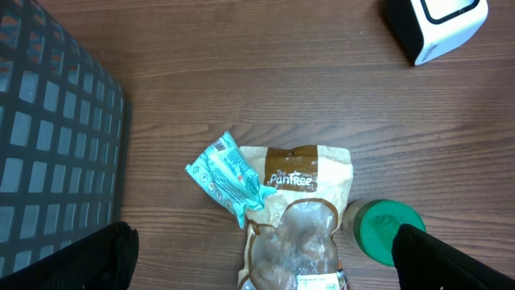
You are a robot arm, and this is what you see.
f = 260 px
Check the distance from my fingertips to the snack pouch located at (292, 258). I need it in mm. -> The snack pouch located at (292, 258) is 241mm away.
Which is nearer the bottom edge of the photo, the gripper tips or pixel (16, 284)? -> Pixel (16, 284) is nearer the bottom of the photo than the gripper tips.
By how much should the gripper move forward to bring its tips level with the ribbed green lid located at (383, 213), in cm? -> 13.8cm along the approach axis.
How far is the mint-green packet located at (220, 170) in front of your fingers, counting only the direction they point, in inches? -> About 8.6in along the axis.
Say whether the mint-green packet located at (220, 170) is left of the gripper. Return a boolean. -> True
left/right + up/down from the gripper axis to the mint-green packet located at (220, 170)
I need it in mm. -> You'd move 48mm left and 105mm down.
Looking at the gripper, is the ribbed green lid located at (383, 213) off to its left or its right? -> Right, judging by the image.
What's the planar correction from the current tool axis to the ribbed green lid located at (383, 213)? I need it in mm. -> Move 129mm right and 108mm down.
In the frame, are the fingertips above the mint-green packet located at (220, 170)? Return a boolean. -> False.
